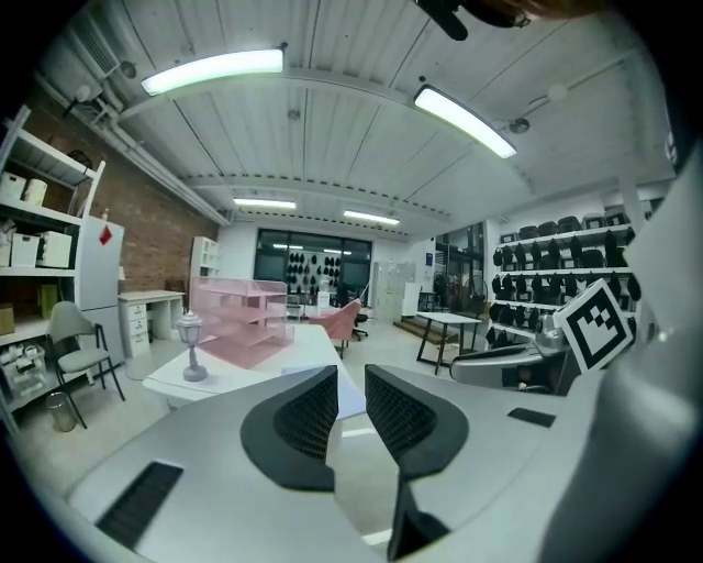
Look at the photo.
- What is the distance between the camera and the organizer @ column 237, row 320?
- 464 millimetres
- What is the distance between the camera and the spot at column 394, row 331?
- 4013 millimetres
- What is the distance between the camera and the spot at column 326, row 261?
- 4656 millimetres
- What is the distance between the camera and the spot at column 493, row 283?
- 2038 millimetres
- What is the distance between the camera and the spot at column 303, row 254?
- 4514 millimetres
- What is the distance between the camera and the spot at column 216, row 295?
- 486 millimetres
